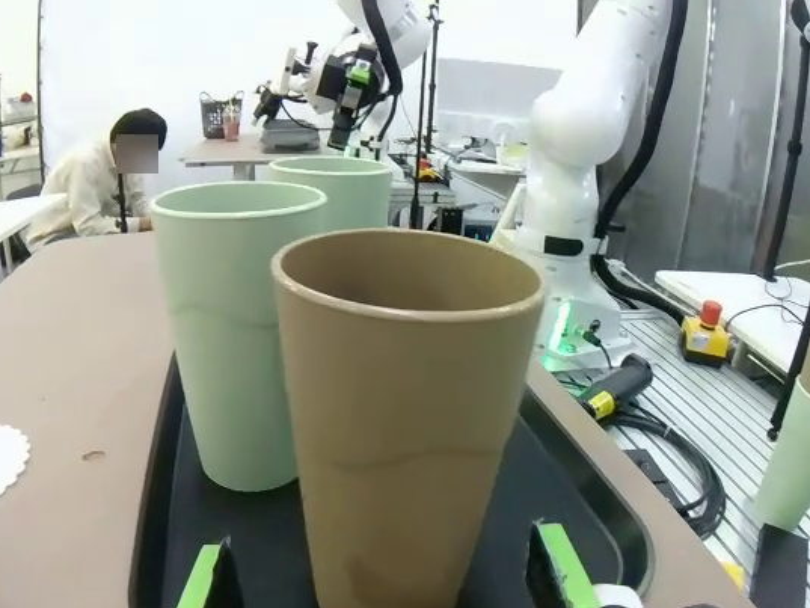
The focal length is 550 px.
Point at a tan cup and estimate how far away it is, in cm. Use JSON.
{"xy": [408, 326], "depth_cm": 13.3}
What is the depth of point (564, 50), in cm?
310.4
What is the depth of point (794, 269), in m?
2.422
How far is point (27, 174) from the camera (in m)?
2.927
